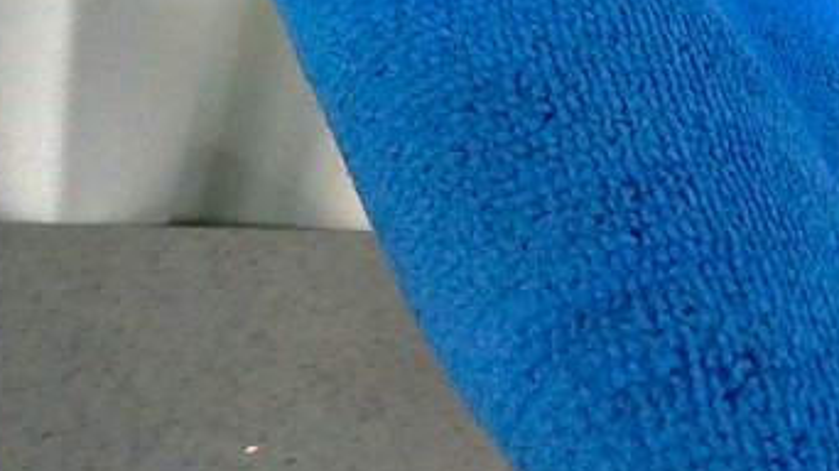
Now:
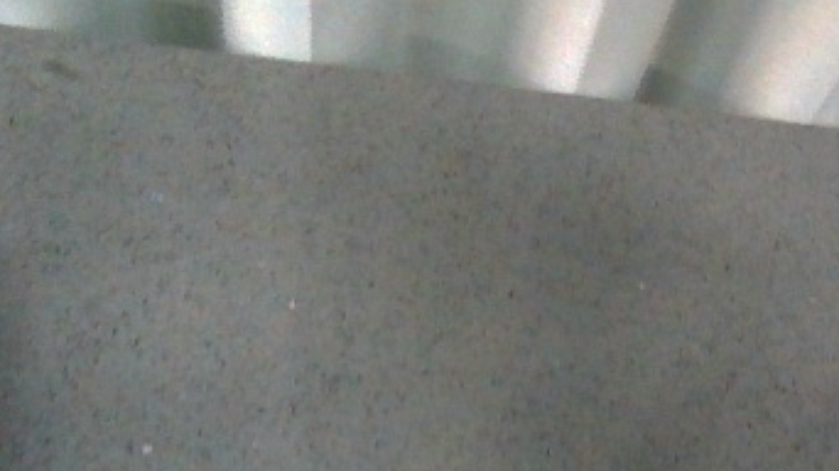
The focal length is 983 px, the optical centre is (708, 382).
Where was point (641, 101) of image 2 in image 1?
[167, 222]
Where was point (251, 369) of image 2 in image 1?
out of view
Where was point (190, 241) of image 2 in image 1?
out of view
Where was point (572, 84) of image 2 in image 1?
[44, 219]
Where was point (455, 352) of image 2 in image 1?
out of view
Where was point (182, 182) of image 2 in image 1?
out of view
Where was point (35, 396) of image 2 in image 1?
out of view
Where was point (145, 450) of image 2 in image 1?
out of view
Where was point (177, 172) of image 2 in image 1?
out of view
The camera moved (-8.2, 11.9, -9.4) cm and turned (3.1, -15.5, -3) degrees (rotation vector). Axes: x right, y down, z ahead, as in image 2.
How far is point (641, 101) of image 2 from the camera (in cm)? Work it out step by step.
Same point in image 1: (167, 222)
Lens distortion: small
Corrected for the turn = (167, 222) rotated by (-3.1, 15.5, 3) degrees = (484, 271)
Disparity in y = 271 − 101 = 170 px
Pixels from centre = 271 − 382 = -111 px
Depth = (focal length × move down − pixels from centre × move ahead) ÷ disparity = (983 × 11.9 − (-111) × (-9.4)) ÷ 170 = (11697.7 − 1043.4) ÷ 170 = 10654.3 ÷ 170 = 62.7 cm
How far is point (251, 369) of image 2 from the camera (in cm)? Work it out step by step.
Same point in image 1: out of view, so can't triangulate
Depth ≈ 41.2 cm
